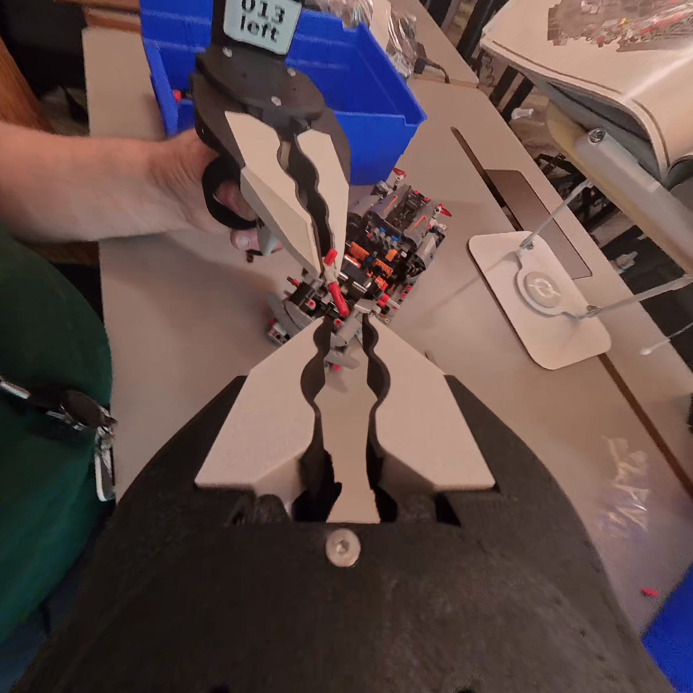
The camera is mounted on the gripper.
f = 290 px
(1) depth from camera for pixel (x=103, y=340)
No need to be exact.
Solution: 0.24 meters.
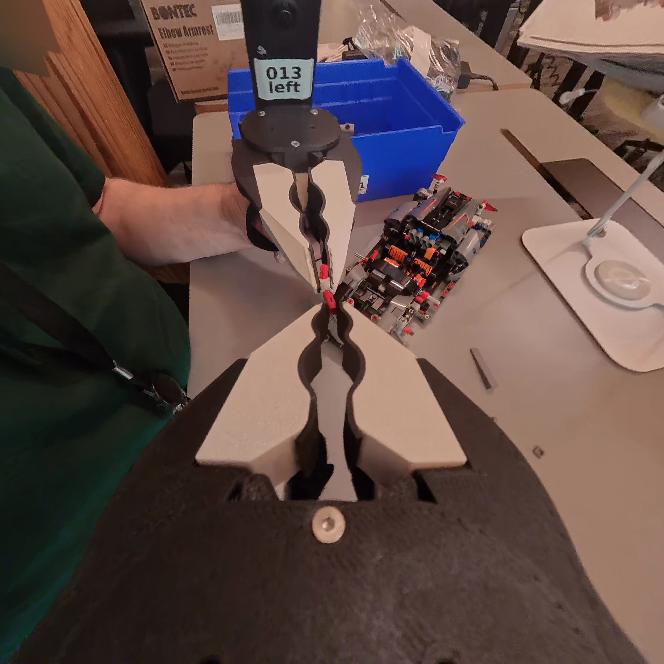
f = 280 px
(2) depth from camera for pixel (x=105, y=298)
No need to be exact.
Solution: 0.22 meters.
